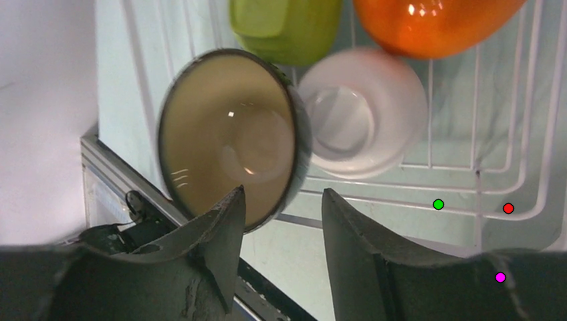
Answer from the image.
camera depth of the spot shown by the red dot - 22.9 centimetres
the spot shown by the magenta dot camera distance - 3.2 centimetres
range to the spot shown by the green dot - 25.9 centimetres
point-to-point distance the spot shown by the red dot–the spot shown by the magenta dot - 25.2 centimetres
